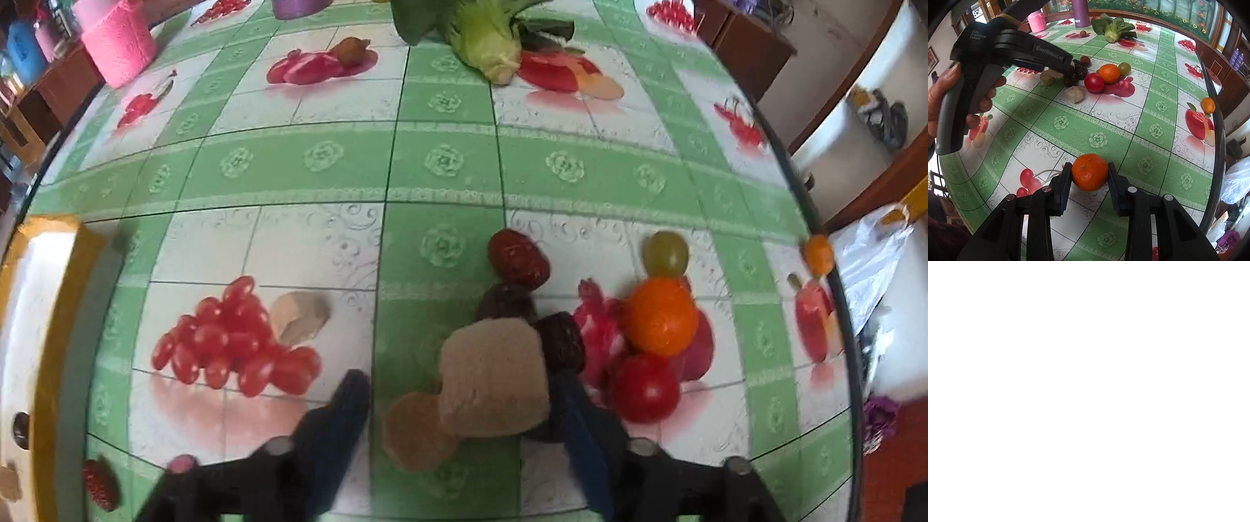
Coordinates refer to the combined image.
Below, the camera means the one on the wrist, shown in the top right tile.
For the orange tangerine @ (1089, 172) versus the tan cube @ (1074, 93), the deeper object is the tan cube.
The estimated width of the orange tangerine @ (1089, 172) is 30 mm.
